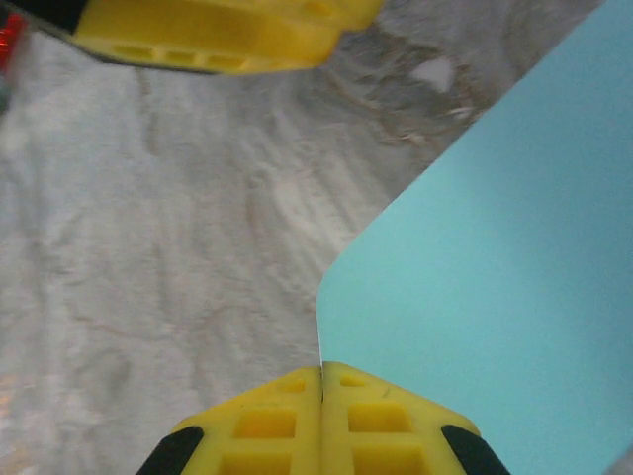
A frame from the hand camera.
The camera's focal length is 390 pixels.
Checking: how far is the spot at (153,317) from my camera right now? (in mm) 192
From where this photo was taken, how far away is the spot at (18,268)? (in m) 0.240
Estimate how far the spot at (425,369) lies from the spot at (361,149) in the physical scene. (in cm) 10.2
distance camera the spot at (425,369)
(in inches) 5.5
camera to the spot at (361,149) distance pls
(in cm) 18.4
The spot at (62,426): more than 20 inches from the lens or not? No
